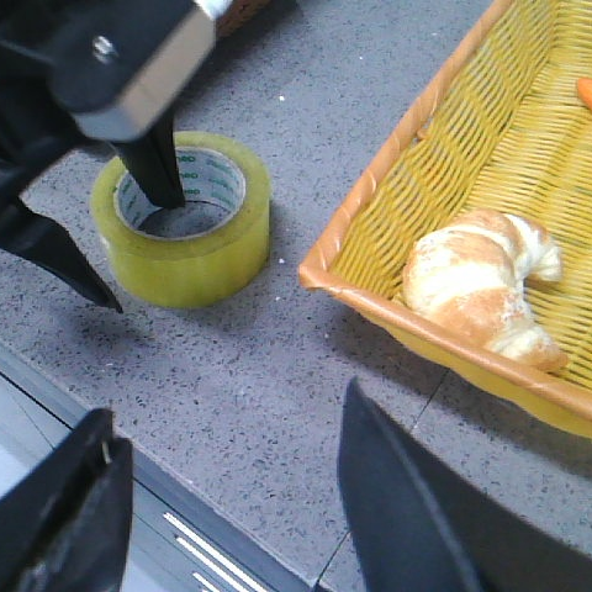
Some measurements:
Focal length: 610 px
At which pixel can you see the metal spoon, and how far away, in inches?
Metal spoon not visible.
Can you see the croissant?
Yep.
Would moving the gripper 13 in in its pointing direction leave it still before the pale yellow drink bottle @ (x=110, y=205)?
No pale yellow drink bottle in view.
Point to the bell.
No bell visible.
